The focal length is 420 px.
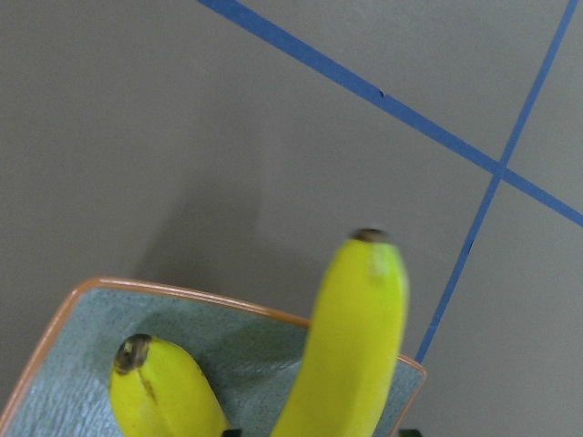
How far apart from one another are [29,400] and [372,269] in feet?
0.476

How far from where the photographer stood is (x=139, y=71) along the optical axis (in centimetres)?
20.6

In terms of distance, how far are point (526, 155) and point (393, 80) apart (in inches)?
6.09

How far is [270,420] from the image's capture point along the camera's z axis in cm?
24.6

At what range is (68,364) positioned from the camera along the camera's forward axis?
0.551 ft

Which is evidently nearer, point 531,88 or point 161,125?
point 161,125

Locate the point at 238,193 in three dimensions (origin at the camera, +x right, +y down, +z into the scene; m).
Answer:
(-0.031, -0.016, 0.245)

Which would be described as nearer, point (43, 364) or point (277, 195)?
point (43, 364)

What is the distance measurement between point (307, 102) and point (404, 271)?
151 millimetres

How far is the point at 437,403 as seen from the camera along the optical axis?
1.259 ft

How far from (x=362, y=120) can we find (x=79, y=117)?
0.162 metres

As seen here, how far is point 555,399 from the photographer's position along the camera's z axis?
0.483 meters

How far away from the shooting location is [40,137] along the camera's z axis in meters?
0.195

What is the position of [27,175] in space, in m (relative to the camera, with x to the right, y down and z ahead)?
(-0.123, -0.021, 0.197)

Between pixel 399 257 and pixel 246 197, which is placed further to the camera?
pixel 399 257

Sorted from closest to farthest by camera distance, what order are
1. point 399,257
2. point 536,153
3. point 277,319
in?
point 277,319
point 399,257
point 536,153

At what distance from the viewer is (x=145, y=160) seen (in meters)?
0.218

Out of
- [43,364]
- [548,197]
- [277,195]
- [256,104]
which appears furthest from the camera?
[548,197]

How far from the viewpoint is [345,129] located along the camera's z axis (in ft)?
0.873

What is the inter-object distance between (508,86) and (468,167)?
0.068m

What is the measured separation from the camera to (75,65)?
194 millimetres

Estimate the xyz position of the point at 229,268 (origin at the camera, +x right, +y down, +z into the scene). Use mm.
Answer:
(-38, 29, 255)

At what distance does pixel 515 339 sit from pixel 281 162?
1.035 feet
